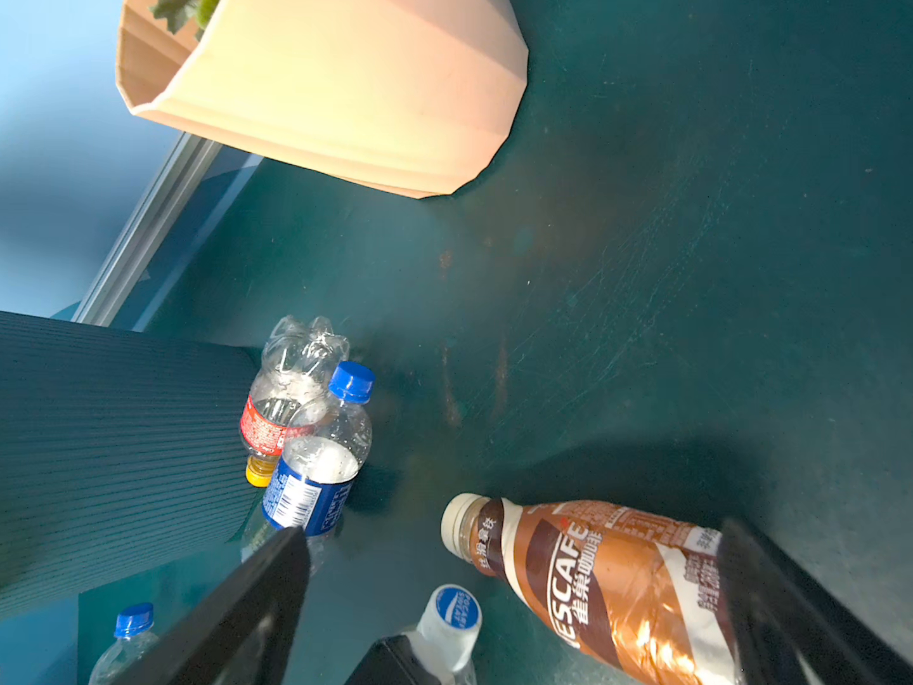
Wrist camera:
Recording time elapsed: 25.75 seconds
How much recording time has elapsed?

The elapsed recording time is 25.75 seconds.

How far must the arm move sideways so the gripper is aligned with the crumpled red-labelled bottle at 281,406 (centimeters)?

Left by 16.5 cm.

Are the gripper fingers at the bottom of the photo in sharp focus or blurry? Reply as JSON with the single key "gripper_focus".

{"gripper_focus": "blurry"}

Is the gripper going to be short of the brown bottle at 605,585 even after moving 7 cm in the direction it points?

No.

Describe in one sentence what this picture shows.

Several plastic drink bottles are on a scuffed dark green surface, with a pale pot at the top, a ridged dark panel on the left, and a dark gripper at the bottom.

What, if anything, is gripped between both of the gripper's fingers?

Nothing; the fingers are apart

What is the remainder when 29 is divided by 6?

The remainder is 5.

